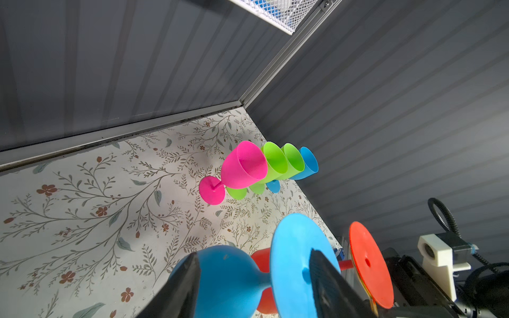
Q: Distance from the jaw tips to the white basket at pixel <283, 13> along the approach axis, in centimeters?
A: Estimated 22.4 centimeters.
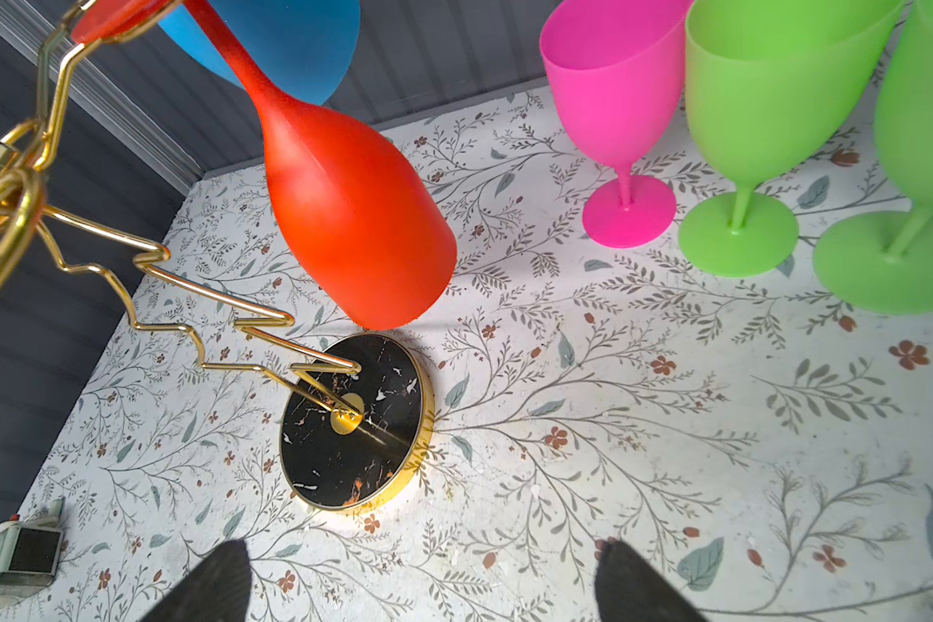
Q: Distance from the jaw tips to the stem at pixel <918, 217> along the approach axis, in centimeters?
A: Estimated 17.5 centimeters.
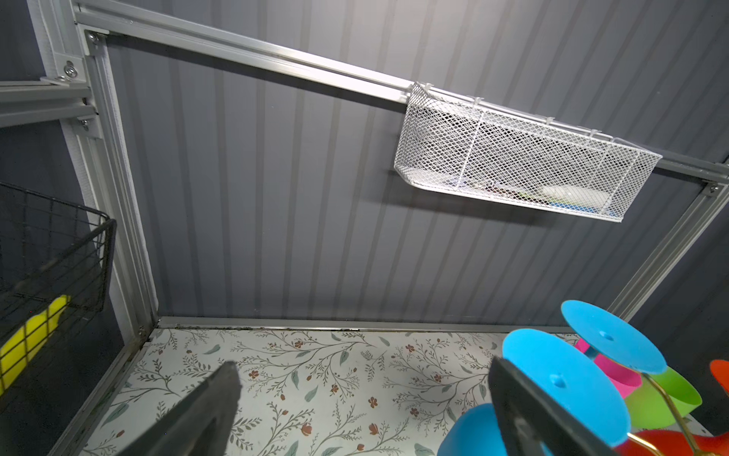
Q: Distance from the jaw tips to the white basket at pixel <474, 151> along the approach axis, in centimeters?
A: Estimated 27.6 centimeters.
